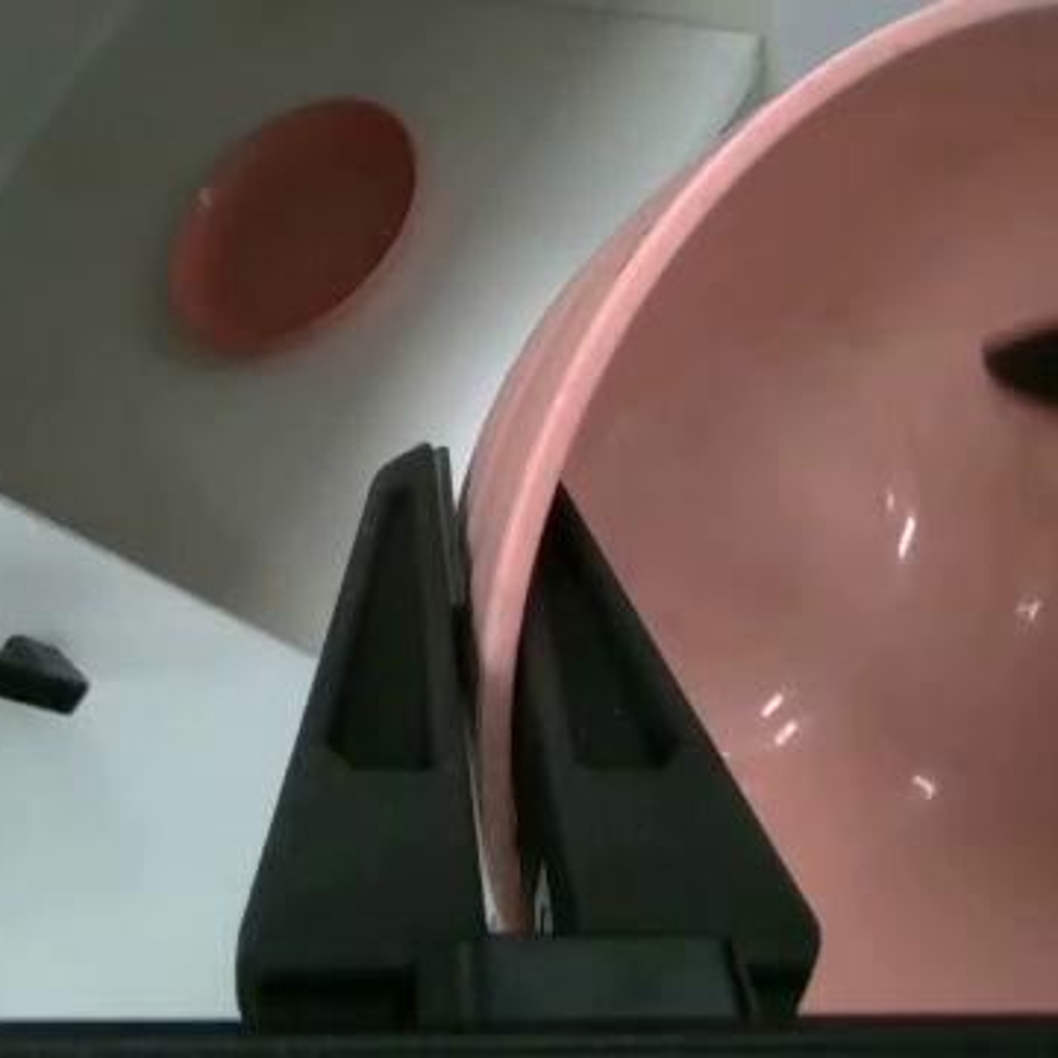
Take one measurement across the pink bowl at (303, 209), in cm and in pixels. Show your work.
Actual size ≈ 17.5 cm
Edge pixels: (207, 343), (378, 107)
Size in the image = √((378 − 207)² + (343 − 107)²) = 291 px
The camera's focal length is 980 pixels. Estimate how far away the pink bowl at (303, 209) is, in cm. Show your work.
Depth = focal length × actual size / size in the image = 980 × 17.5 / 291 = 58.9 cm
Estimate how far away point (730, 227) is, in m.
0.138
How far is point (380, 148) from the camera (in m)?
0.566
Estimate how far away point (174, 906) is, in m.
0.403
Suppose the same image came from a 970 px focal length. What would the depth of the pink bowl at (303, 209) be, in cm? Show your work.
Depth = focal length × actual size / size in the image = 970 × 17.5 / 291 = 58.3 cm
